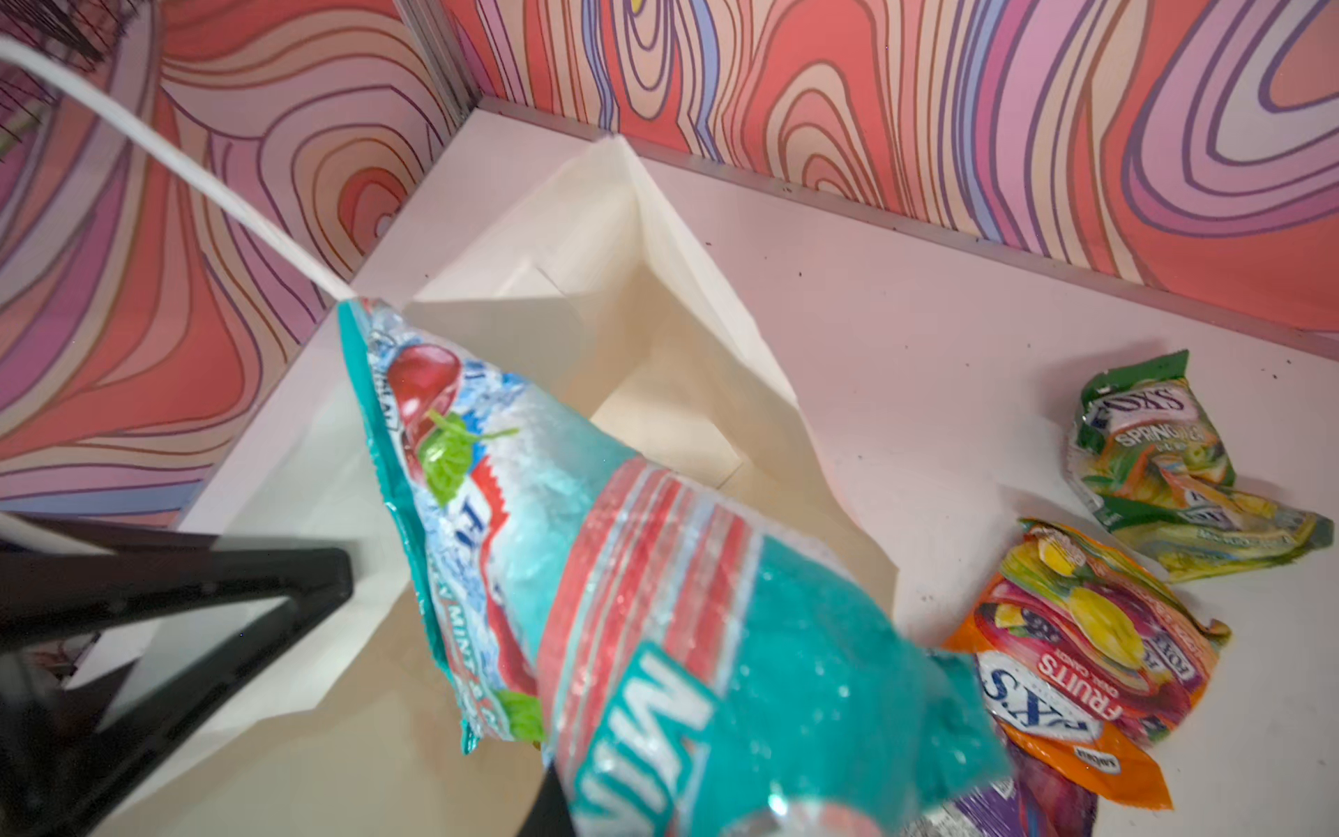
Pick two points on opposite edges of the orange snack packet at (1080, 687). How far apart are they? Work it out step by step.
True span ≈ 14.3 cm
Edges: (1038, 757), (1150, 575)
Span in the image = √((1150 − 1038)² + (757 − 575)²) = 214 px
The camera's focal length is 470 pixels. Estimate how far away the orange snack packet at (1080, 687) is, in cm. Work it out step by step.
Distance = focal length × true span ÷ span in the image = 470 × 14.3 ÷ 214 = 31.4 cm
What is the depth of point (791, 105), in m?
0.449
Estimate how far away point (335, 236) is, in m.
0.557
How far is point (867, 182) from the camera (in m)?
0.475
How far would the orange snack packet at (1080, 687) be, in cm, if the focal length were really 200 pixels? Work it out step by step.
Distance = focal length × true span ÷ span in the image = 200 × 14.3 ÷ 214 = 13.4 cm
